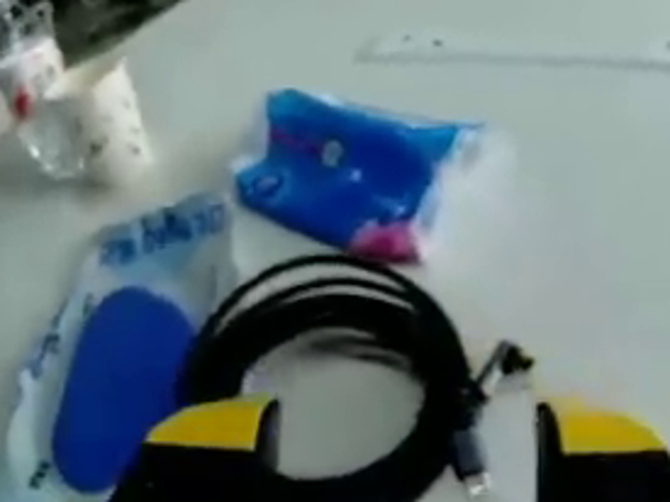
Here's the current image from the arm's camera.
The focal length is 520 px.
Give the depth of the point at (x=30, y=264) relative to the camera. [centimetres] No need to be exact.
It's 32 centimetres away.
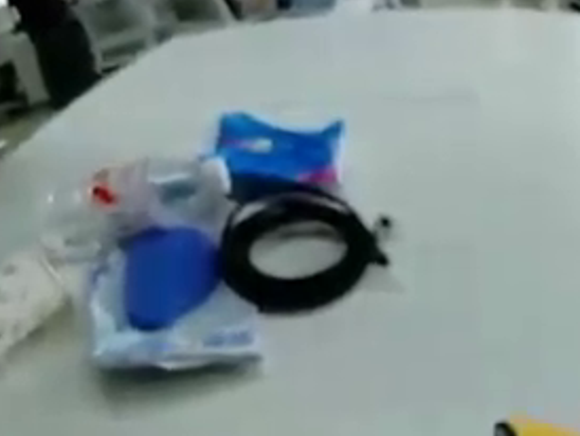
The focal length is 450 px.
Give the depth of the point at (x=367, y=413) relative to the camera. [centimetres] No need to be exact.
It's 22 centimetres away.
